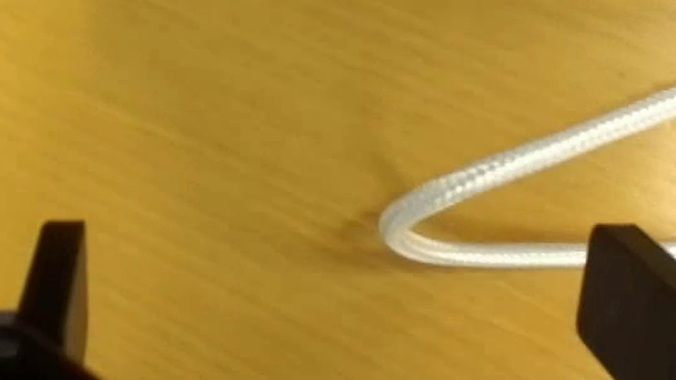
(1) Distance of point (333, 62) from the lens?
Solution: Approximately 26.6cm.
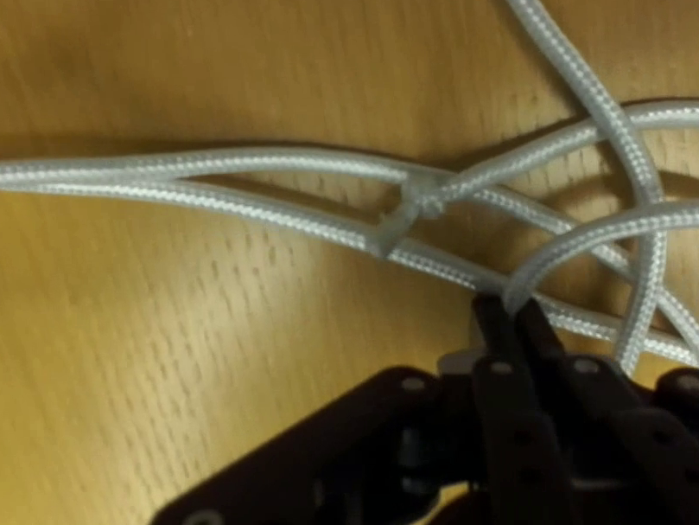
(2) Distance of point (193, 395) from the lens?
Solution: Approximately 18.8cm.
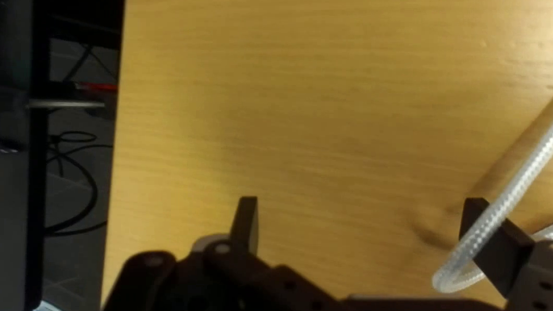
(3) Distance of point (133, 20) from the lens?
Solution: Approximately 24.2cm.
